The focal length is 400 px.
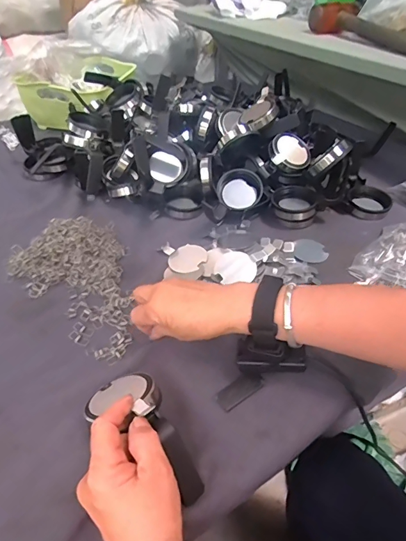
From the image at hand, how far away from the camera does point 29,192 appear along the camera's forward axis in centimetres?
71.2

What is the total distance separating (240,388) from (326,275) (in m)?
0.213

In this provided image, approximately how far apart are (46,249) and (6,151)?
0.408 metres

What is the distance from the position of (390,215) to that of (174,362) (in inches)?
18.82

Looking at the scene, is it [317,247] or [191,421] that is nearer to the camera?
[191,421]

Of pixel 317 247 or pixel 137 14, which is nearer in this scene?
pixel 317 247

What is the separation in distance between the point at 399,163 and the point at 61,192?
0.714m

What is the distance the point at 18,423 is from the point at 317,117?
0.976m

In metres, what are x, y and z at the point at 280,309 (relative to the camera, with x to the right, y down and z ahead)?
(0.073, 0.037, 0.380)

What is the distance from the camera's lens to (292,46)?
839 mm

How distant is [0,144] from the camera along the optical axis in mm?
839

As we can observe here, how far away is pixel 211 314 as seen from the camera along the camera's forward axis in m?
0.401

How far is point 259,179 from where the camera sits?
0.635m

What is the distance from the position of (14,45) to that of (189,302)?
245.6 cm

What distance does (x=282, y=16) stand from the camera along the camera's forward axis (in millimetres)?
982

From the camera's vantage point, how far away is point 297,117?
0.643 m

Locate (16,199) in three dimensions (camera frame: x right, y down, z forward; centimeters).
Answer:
(-32.1, -12.3, 69.6)

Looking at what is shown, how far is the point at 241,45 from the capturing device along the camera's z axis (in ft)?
3.377

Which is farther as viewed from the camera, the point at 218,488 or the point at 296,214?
the point at 296,214

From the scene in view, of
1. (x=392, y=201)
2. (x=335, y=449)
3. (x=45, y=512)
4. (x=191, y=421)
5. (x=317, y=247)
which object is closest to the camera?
(x=45, y=512)

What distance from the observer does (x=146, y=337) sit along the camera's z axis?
18.39 inches

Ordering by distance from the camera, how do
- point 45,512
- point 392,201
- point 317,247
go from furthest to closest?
point 392,201 > point 317,247 > point 45,512

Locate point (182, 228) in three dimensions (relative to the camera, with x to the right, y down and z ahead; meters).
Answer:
(-0.031, -0.065, 0.625)
